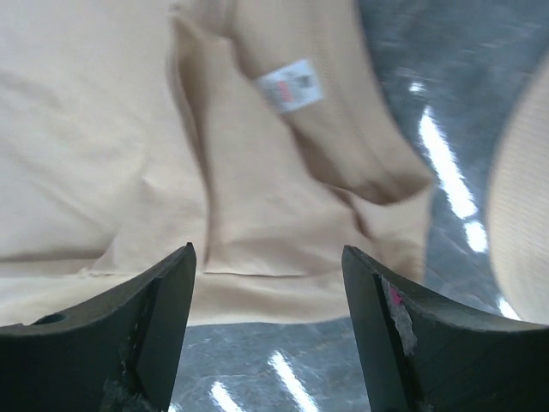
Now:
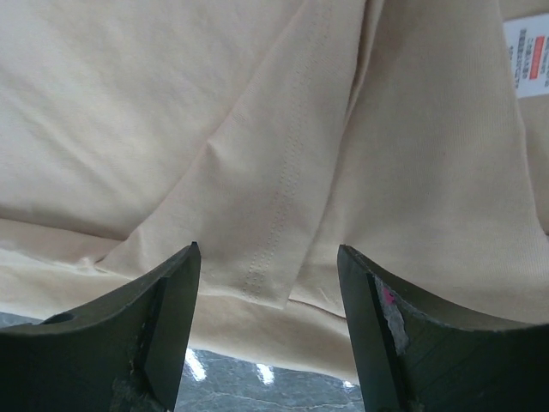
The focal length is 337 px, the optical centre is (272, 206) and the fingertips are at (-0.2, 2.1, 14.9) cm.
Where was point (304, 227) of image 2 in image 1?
[201, 217]
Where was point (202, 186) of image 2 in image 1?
[144, 206]
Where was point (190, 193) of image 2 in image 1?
[138, 212]
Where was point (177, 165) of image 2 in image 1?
[128, 197]
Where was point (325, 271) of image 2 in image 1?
[232, 248]
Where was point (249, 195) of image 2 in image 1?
[167, 203]
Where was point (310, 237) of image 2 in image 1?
[206, 223]
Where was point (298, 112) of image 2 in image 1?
[180, 148]
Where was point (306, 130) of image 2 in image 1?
[186, 157]
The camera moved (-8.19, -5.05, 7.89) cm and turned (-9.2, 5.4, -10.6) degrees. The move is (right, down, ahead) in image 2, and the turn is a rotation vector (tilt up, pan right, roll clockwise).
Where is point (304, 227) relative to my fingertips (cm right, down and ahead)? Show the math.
Same point in image 1: (201, 217)
Lens distortion: small
Corrected for the turn = (201, 217) rotated by (9.2, -5.4, 10.6) degrees = (170, 146)
Shift in x = 170 − 304 = -134 px
Pixels from centre = 170 − 272 = -102 px
Depth = (focal length × move right − pixels from centre × move ahead) ÷ shift = (337 × (-8.19) − (-102) × 7.89) ÷ (-134) = (-2760.03 − (-804.78)) ÷ (-134) = -1955.25 ÷ (-134) = 14.6 cm
Right of the camera = (x − centre x) × depth ÷ focal length = (304 − 272) × 14.6 ÷ 337 = 1.4 cm
Down from the camera = (y − centre y) × depth ÷ focal length = (227 − 206) × 14.6 ÷ 337 = 0.9 cm
From the fingertips = (right, down, depth) − fingertips = (1.4, 0.9, 14.6) − (-0.2, 2.1, 14.9) = (1.6, -1.2, -0.3) cm
If I closed now, would that point be between the fingertips? maybe
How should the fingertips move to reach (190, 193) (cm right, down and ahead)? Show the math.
Same point in image 1: (138, 212)
Lens distortion: small
Corrected for the turn = (138, 212) rotated by (9.2, -5.4, 10.6) degrees = (104, 127)
Shift in x = 104 − 190 = -86 px
Pixels from centre = 104 − 272 = -168 px
Depth = (focal length × move right − pixels from centre × move ahead) ÷ shift = (337 × (-8.19) − (-168) × 7.89) ÷ (-86) = (-2760.03 − (-1325.52)) ÷ (-86) = -1434.51 ÷ (-86) = 16.7 cm
Right of the camera = (x − centre x) × depth ÷ focal length = (190 − 272) × 16.7 ÷ 337 = -4.1 cm
Down from the camera = (y − centre y) × depth ÷ focal length = (193 − 206) × 16.7 ÷ 337 = -0.6 cm
From the fingertips = (right, down, depth) − fingertips = (-4.1, -0.6, 16.7) − (-0.2, 2.1, 14.9) = (-3.9, -2.7, 1.8) cm
If I closed now, would that point be between the fingertips? no
